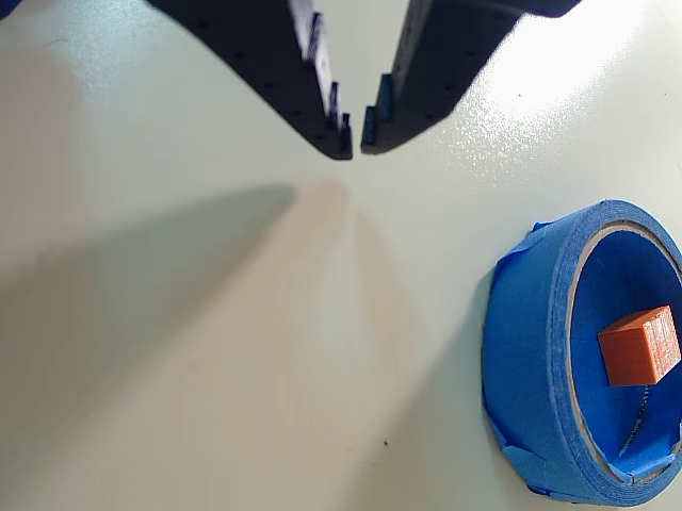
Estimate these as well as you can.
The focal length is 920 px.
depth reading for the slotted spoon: No slotted spoon visible.
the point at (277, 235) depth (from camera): 0.137 m.
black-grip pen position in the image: Black-grip pen not visible.
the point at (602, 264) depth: 0.181 m.
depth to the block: 0.174 m.
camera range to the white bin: No white bin visible.
